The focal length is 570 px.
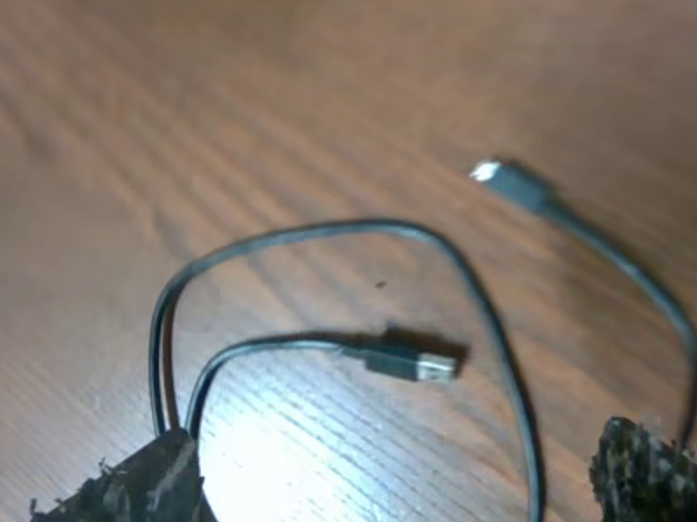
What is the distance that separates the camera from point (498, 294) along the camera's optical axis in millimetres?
207

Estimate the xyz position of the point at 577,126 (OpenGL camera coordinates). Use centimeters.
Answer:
(8.4, 5.0, -20.5)

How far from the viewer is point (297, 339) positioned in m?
0.228

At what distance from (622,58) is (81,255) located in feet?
0.782

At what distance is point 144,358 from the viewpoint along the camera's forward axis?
9.72 inches

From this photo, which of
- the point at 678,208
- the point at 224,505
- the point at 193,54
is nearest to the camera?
the point at 678,208

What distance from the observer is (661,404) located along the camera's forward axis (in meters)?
0.188

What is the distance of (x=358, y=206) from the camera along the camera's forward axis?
22.6 cm

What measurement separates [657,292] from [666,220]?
0.084 feet

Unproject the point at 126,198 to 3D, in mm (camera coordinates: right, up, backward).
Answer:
(-97, 28, -257)

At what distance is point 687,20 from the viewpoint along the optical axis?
198mm

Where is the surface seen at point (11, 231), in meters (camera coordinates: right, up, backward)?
(-0.157, 0.014, -0.273)

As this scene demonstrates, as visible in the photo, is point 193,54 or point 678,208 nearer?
point 678,208

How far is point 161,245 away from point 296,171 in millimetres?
68

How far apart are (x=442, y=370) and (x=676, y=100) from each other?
129 mm

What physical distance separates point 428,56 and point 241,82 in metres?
0.080

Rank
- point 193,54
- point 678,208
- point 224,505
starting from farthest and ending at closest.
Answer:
point 193,54, point 224,505, point 678,208

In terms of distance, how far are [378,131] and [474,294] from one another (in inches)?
2.95

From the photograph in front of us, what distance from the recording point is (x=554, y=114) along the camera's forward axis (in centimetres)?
20.8

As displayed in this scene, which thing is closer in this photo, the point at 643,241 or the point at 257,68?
the point at 643,241

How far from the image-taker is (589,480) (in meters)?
0.192

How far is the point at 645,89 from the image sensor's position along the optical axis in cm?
20.0

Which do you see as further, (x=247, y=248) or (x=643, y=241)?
(x=247, y=248)
